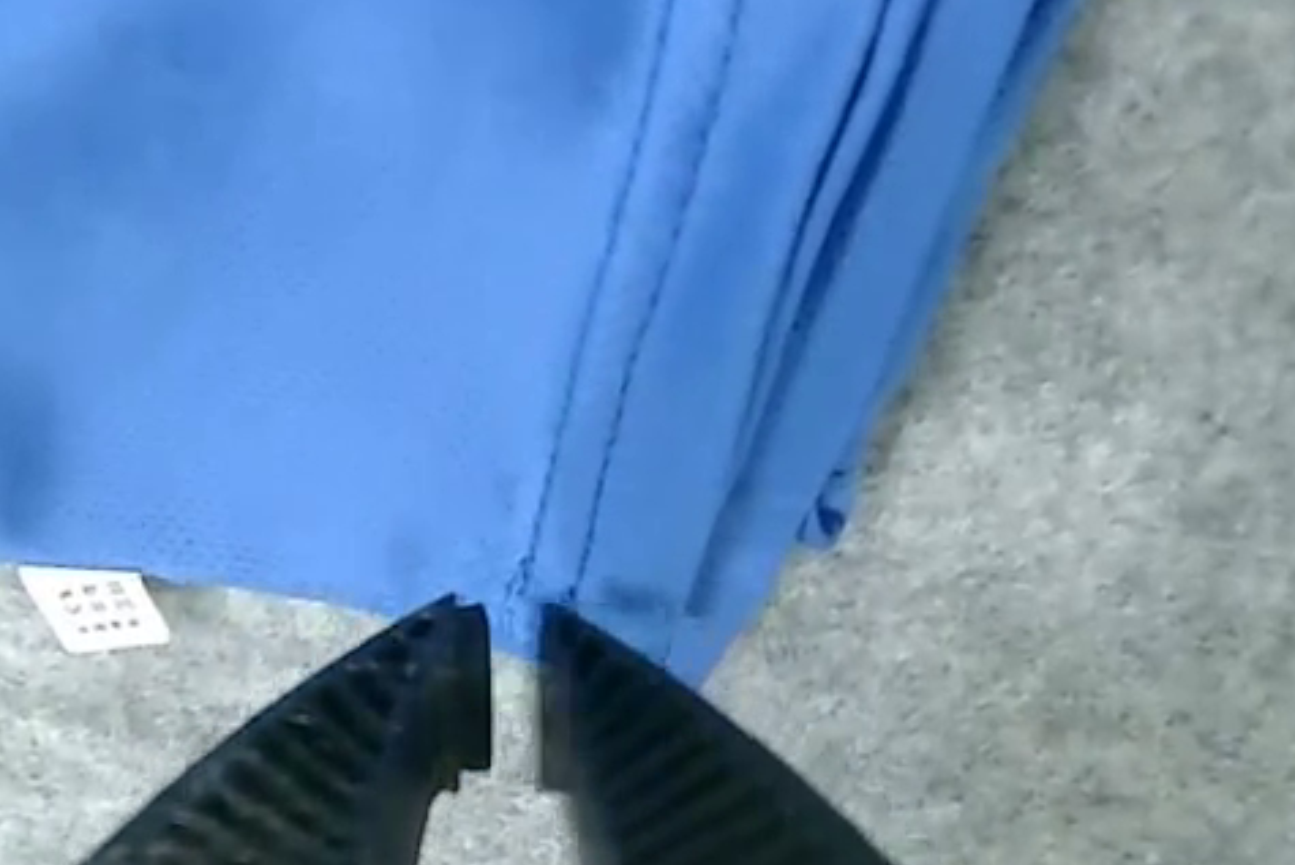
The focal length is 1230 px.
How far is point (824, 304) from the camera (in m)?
0.126
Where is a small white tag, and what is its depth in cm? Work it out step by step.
Pixel: (96, 612)
Opposite edges: (40, 609), (162, 616)
Size in the image = √((162 − 40)² + (616 − 609)²) = 122 px
Actual size ≈ 1.8 cm
Depth = focal length × actual size / size in the image = 1230 × 1.8 / 122 = 18.1 cm
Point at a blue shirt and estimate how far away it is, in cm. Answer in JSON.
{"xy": [254, 197], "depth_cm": 13.4}
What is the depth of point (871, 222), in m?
0.120
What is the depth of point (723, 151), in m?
0.117
